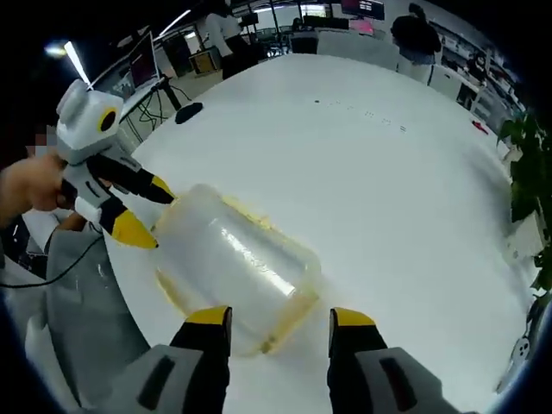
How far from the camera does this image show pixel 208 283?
0.215 meters

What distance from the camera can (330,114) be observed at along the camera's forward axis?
0.333 meters

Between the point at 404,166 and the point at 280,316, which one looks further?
the point at 404,166

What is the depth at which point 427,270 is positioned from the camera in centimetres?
16.9

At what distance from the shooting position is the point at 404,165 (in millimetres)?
245

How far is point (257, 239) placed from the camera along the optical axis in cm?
23.1

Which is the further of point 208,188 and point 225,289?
point 208,188

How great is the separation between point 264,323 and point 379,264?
0.151 metres

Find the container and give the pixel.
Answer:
(232, 268)

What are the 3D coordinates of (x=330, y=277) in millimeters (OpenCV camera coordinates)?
(62, 66, 195)

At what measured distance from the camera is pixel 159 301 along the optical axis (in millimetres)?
214

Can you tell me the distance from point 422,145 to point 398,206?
187mm

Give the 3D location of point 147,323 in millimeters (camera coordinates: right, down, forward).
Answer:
(-206, 164, 199)

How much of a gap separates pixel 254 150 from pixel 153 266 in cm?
27.0

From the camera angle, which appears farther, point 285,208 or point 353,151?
point 353,151

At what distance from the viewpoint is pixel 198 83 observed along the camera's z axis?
2.395 metres

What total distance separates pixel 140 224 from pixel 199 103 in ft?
1.679

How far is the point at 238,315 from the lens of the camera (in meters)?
0.192
